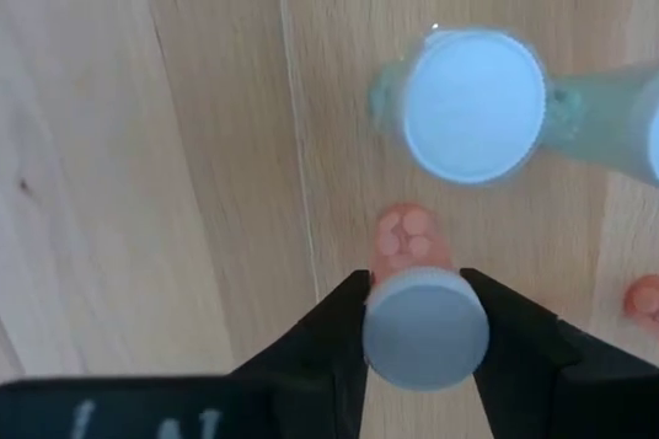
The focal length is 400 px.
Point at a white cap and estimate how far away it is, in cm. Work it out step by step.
Pixel: (424, 321)
Edges: (363, 328), (488, 328)
Span in pixels = 488 - 363 = 125 px
True span ≈ 2.4 cm
Depth = focal length · true span / span in pixels = 400 · 2.4 / 125 = 7.7 cm
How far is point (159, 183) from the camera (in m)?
0.167
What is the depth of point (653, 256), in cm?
15.8
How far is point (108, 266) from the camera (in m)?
0.175
